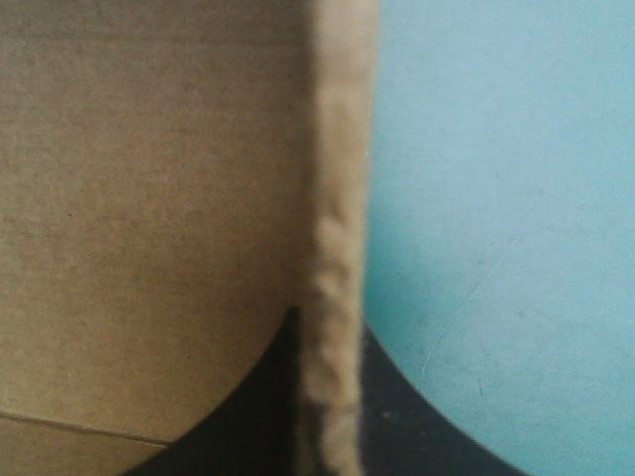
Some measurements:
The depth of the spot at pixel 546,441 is 9 inches.
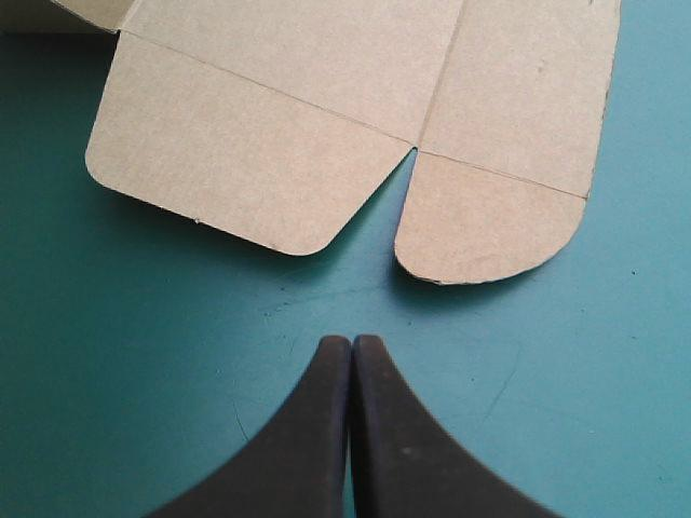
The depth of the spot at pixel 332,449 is 3 inches.
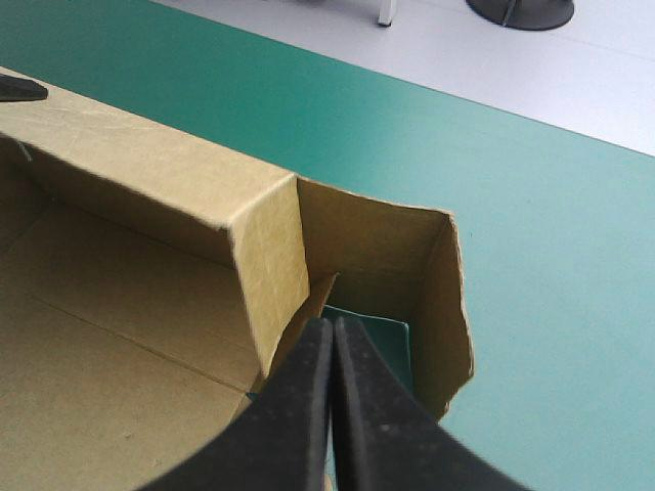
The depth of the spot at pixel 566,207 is 22 inches.
